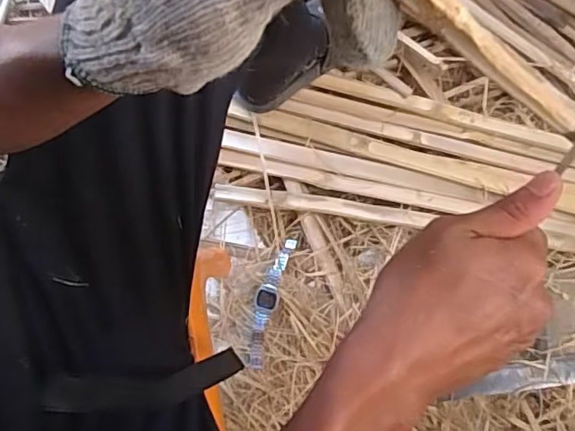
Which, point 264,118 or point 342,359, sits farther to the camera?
point 264,118

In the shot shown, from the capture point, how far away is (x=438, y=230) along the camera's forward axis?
27.5 cm

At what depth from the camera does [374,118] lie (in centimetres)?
80.6

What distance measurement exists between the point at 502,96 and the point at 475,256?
2.149 ft

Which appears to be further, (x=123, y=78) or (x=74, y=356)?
(x=74, y=356)

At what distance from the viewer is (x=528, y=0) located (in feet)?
2.756

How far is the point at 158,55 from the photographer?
188 mm

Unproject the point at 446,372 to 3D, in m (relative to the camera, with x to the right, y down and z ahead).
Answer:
(0.076, 0.075, 0.262)

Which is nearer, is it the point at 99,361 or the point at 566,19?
the point at 99,361

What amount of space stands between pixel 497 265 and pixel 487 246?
0.010 metres

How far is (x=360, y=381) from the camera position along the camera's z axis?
25.5 centimetres

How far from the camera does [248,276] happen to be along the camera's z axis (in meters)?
0.773

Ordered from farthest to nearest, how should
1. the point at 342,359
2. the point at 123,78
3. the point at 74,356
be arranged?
the point at 74,356
the point at 342,359
the point at 123,78

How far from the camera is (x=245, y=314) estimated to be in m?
0.761

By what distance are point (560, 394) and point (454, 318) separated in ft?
1.702

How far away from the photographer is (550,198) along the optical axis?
0.891 ft

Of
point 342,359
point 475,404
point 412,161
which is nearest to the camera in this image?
point 342,359

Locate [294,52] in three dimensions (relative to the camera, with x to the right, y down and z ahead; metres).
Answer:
(0.010, -0.215, 0.726)

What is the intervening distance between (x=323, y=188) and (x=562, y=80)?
0.384m

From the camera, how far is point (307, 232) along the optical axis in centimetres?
78.3

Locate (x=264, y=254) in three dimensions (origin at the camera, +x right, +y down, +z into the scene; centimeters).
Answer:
(-3.3, 5.6, 79.0)

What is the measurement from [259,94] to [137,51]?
58.7 cm

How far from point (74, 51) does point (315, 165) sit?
58.6cm
